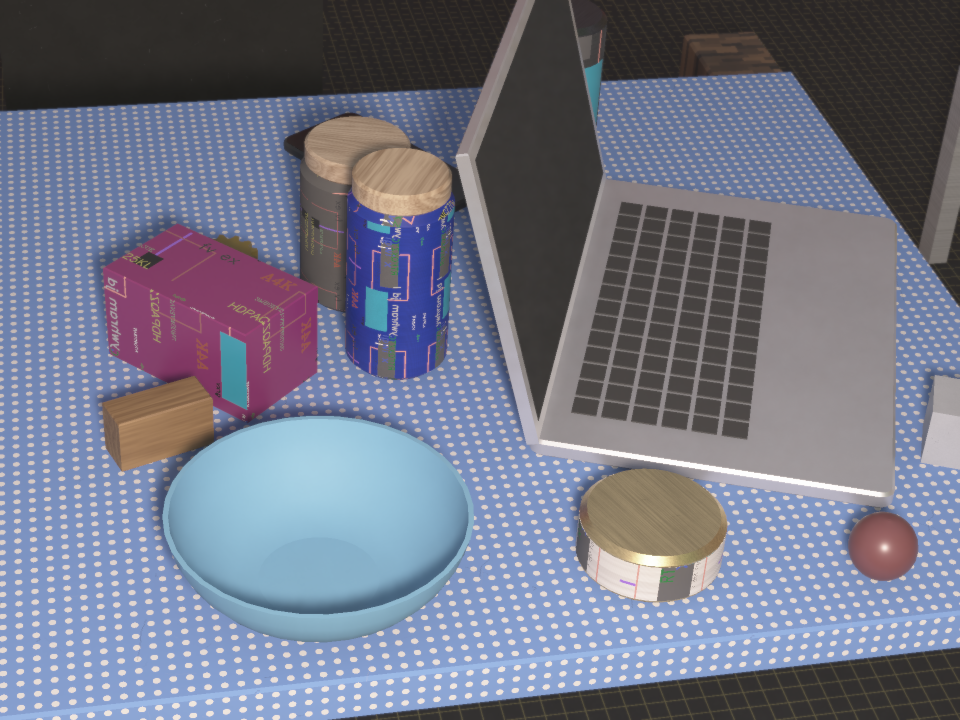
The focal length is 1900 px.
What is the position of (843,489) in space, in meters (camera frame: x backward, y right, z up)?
(-1.153, 0.220, -0.078)

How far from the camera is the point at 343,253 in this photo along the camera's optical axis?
1.260 meters

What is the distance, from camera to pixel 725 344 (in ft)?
4.154

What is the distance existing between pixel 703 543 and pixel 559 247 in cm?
27.5

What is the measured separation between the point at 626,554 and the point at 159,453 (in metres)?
0.295

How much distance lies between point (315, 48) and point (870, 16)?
1.897m

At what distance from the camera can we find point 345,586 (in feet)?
3.509

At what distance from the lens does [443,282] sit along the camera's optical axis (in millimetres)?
1204

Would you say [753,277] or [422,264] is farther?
[753,277]

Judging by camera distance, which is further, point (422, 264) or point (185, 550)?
point (422, 264)

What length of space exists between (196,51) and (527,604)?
1291 mm

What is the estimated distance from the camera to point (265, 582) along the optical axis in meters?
1.069

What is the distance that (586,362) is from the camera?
124.3cm

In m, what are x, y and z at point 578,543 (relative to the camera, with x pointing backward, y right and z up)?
(-1.094, 0.057, -0.105)

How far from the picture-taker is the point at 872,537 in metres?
1.082

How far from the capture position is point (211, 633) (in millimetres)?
1039

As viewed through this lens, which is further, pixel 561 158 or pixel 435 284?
pixel 561 158
